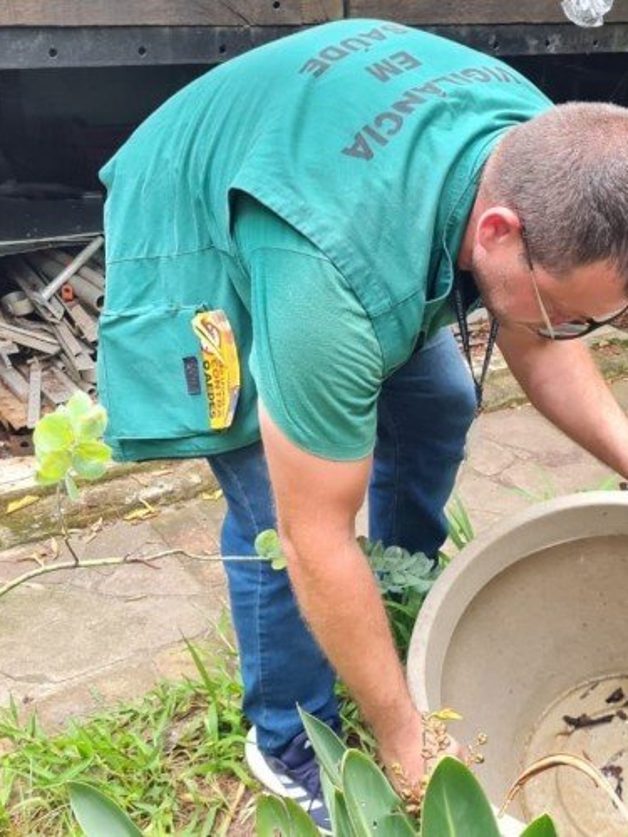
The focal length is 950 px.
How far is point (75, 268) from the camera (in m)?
4.15
